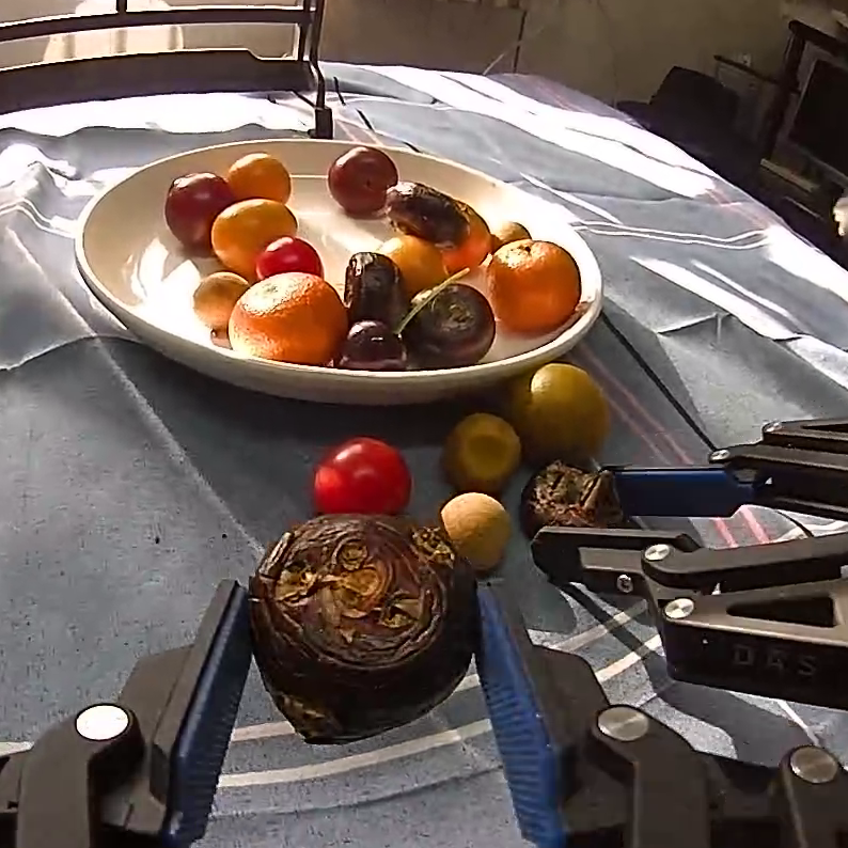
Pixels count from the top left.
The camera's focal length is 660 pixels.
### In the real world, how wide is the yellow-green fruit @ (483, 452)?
1.0 in.

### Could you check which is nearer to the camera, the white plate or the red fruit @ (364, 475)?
The red fruit.

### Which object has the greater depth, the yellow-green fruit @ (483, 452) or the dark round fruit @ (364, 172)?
The dark round fruit.

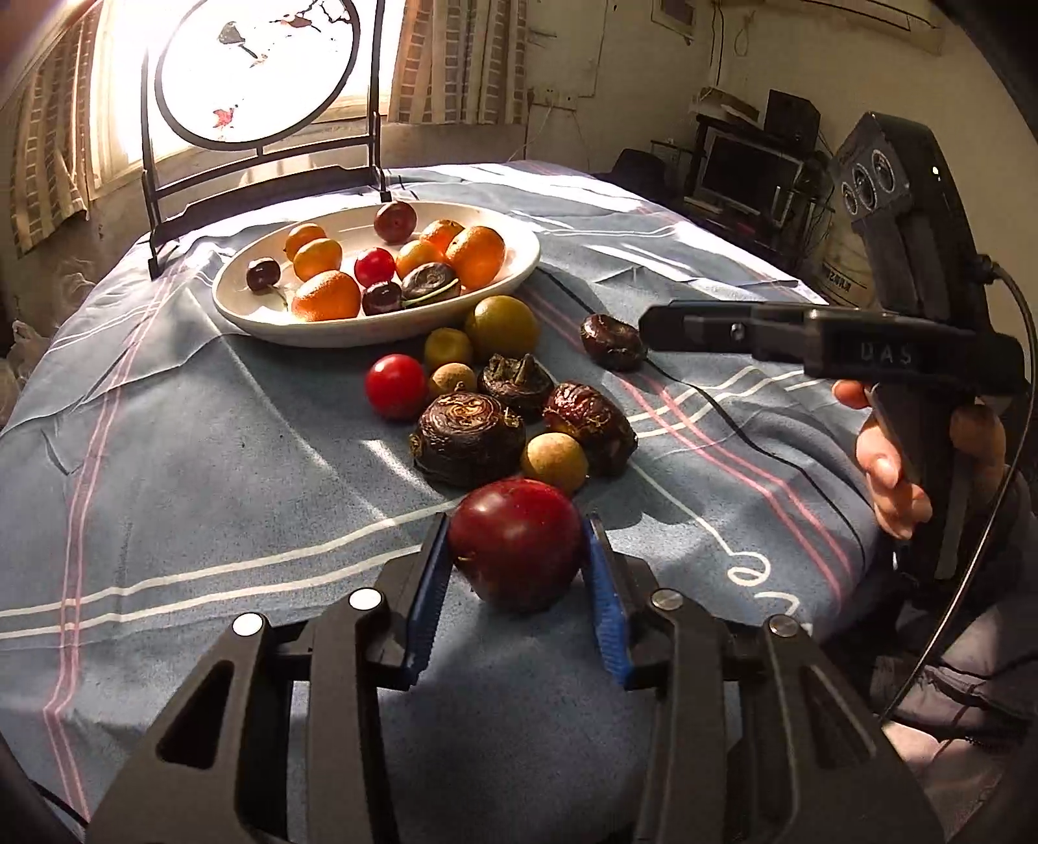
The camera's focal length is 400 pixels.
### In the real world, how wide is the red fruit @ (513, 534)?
1.4 in.

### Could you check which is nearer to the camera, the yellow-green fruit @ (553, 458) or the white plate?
The yellow-green fruit.

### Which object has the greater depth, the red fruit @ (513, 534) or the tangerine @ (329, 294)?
The tangerine.

